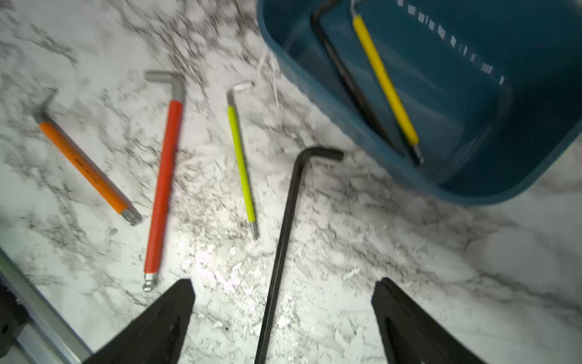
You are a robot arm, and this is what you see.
In the actual world, the surface at 270,169 is how far from the surface at 474,331? Roughly is fine. 0.24 meters.
In the actual world, the surface at 196,53 is how far from the surface at 212,185? Roughly is fine. 0.15 meters.
In the actual world, the surface at 356,27 is how far from the surface at 49,90? Roughly is fine. 0.40 meters.
Depth to the surface at 411,317, please. Roughly is fine. 0.07 meters.
Give me the depth of the surface at 270,169. Roughly is fine. 0.23 meters.
